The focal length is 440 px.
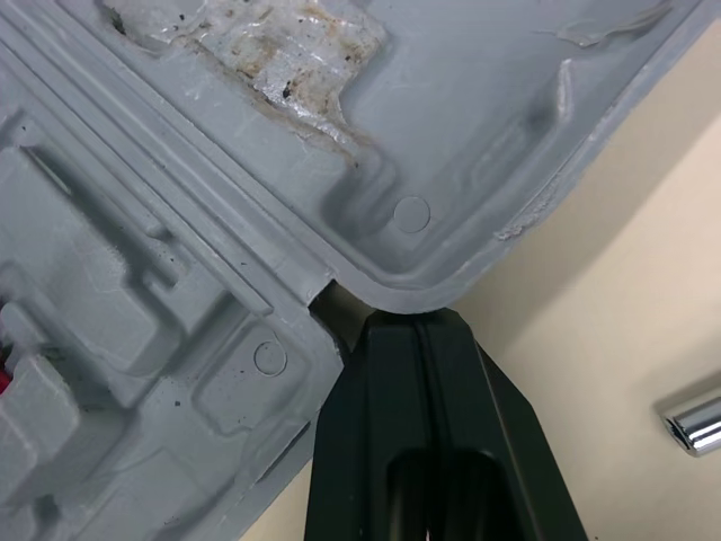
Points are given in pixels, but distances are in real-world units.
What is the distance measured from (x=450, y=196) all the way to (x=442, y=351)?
0.137 ft

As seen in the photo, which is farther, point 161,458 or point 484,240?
point 161,458

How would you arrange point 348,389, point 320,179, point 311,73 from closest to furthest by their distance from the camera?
point 348,389 → point 320,179 → point 311,73

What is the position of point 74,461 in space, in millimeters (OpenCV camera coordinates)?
(-70, 46, 107)

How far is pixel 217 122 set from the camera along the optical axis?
98 mm

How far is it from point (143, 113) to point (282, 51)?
0.129 feet

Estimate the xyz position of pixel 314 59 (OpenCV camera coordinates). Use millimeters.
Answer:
(-13, -56, 115)

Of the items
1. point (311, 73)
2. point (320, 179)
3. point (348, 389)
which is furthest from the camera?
point (311, 73)

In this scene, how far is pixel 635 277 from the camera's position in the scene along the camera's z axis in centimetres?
10.4

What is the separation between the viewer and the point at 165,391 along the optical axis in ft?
0.364

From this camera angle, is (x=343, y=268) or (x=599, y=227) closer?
(x=343, y=268)

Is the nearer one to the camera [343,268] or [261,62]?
[343,268]

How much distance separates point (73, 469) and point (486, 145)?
0.126m

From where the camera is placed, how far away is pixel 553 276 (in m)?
0.107

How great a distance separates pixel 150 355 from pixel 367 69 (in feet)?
0.289

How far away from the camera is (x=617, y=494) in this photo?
3.87 inches

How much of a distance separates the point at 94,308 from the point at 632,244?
13.0cm

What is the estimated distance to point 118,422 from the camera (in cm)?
11.1

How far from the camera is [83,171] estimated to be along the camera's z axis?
0.368ft

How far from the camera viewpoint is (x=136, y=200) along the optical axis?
105 mm

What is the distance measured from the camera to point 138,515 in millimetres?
109

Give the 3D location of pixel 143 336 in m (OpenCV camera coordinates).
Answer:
(-0.050, 0.015, 0.101)
